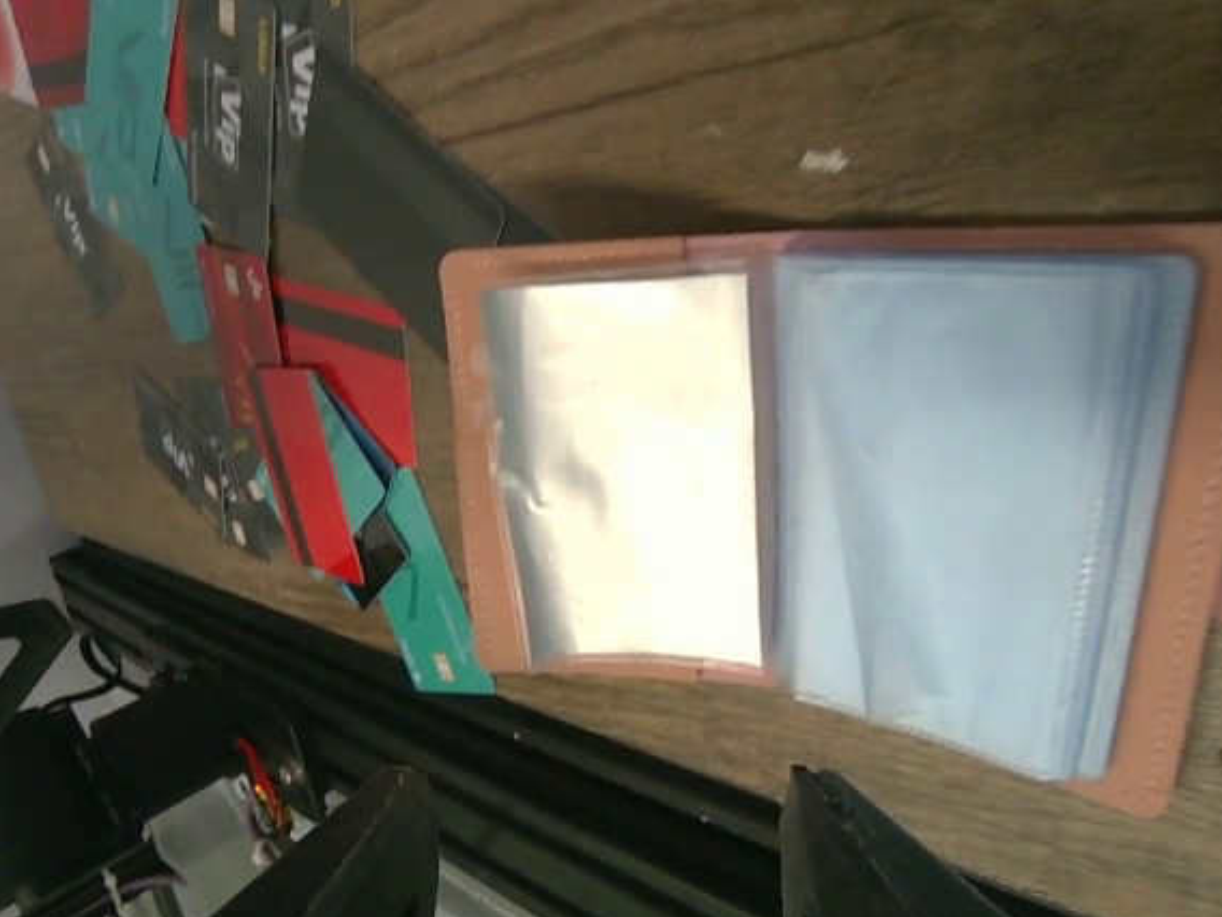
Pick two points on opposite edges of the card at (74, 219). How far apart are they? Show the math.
Physical size ≈ 8.6 cm
Opposite edges: (39, 132), (109, 306)
Size in the image = √((109 − 39)² + (306 − 132)²) = 188 px
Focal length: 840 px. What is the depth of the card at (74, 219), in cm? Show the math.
Distance from the camera = focal length × physical size / size in the image = 840 × 8.6 / 188 = 38.4 cm
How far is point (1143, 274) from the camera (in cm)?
12.4
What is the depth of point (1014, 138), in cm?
13.6
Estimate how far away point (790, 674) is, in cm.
18.8
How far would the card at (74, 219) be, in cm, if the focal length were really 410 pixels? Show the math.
Distance from the camera = focal length × physical size / size in the image = 410 × 8.6 / 188 = 18.8 cm
